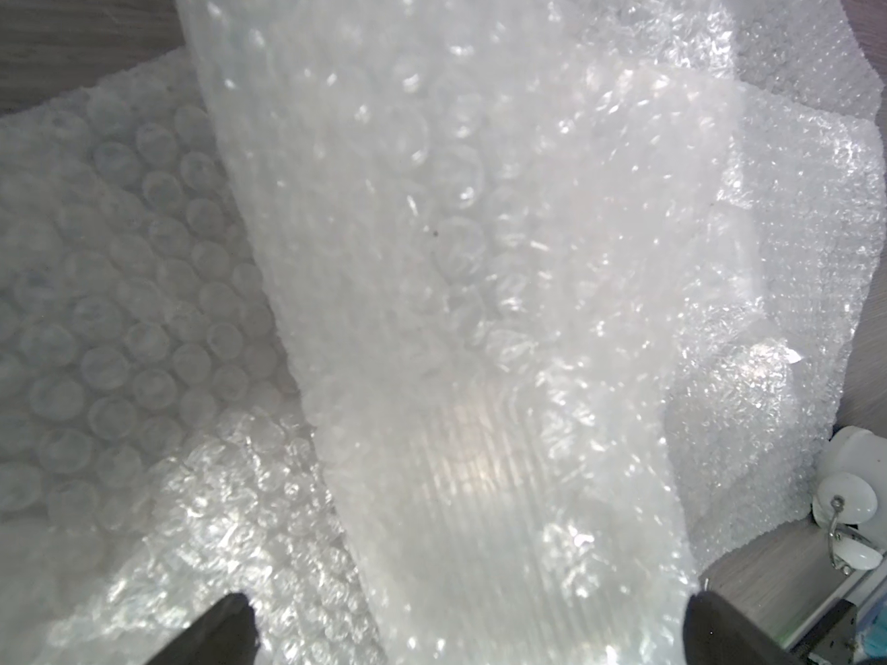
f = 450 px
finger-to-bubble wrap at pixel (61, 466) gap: 105 mm
